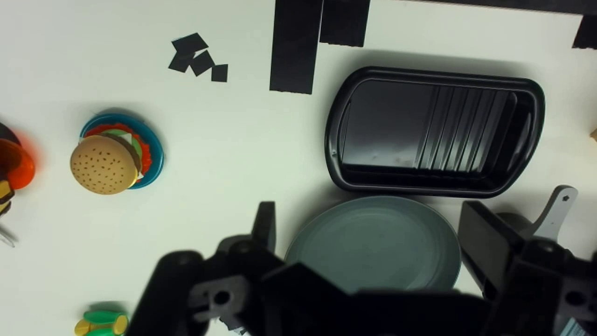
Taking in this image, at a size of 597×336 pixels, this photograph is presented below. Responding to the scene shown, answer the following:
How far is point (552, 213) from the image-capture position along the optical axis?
401 millimetres

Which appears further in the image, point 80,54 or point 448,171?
point 448,171

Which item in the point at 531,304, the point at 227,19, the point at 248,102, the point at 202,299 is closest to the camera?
the point at 531,304

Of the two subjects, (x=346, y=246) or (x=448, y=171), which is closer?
(x=448, y=171)

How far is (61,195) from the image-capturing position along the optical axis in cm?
45.0

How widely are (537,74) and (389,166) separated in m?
0.206

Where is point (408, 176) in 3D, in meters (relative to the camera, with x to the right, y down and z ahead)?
(0.145, 0.010, 0.454)

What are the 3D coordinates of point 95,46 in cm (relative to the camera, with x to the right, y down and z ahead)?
(-22.5, -13.5, 37.8)

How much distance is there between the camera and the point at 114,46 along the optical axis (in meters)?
0.379

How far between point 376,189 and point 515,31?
9.52 inches

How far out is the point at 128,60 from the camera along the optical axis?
38.6 centimetres

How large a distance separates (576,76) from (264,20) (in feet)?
1.247

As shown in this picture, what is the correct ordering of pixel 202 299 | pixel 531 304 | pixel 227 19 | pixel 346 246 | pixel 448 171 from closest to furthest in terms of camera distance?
pixel 531 304
pixel 202 299
pixel 227 19
pixel 448 171
pixel 346 246

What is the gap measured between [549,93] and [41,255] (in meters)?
0.711

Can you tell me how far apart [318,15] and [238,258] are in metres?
0.337

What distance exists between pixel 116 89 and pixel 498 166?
48.6cm

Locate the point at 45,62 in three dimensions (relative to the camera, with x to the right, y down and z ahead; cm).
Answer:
(-28.3, -11.8, 38.2)

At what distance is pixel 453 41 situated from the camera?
1.302 feet

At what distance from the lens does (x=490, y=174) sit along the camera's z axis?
0.457 m

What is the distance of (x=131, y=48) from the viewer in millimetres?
381

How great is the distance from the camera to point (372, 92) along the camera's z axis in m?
0.411

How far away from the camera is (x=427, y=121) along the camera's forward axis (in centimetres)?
43.1

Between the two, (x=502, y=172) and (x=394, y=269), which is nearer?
(x=502, y=172)
